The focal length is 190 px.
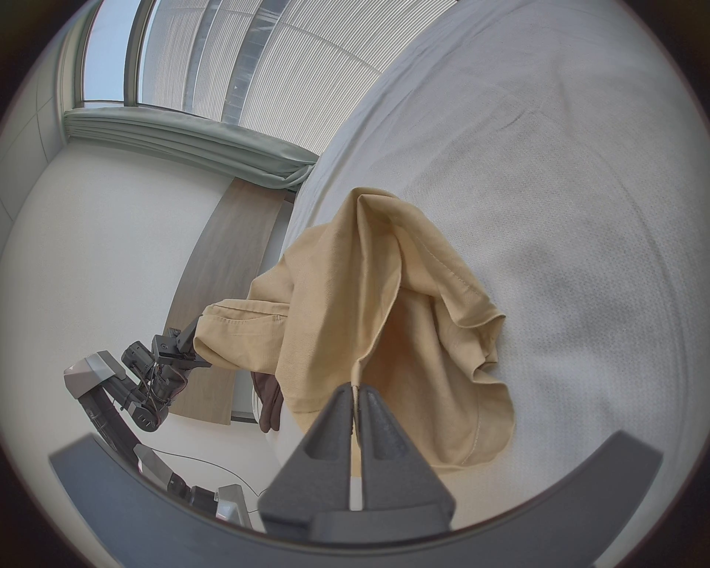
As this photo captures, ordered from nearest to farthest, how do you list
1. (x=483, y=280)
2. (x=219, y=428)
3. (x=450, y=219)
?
(x=483, y=280) < (x=450, y=219) < (x=219, y=428)

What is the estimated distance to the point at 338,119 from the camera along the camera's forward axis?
935 mm

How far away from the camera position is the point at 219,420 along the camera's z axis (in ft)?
2.067

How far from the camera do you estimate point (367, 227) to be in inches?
4.20

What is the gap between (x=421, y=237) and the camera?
0.098m

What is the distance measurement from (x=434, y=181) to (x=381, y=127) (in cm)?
28.5

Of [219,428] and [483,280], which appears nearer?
[483,280]

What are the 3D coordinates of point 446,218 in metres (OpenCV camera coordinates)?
(0.082, -0.059, 0.157)

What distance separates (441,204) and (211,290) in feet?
3.442

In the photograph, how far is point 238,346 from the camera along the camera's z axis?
0.716 feet

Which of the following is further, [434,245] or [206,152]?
[206,152]

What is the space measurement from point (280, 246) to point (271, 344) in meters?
1.022

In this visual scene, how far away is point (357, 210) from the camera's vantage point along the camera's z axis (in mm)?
106

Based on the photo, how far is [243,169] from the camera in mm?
1007

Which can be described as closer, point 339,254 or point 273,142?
point 339,254

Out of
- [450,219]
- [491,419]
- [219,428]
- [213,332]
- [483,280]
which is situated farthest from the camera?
[219,428]

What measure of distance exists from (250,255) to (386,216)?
3.562 ft

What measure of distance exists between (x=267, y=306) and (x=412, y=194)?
0.218m

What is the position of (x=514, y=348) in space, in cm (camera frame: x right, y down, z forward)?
(9.4, 3.8, 8.8)

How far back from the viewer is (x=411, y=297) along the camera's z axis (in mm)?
120

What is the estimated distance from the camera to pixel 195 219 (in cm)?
90.7

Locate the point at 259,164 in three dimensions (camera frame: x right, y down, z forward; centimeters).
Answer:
(-60.8, -75.9, 102.2)

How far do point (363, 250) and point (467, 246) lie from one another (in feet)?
0.288
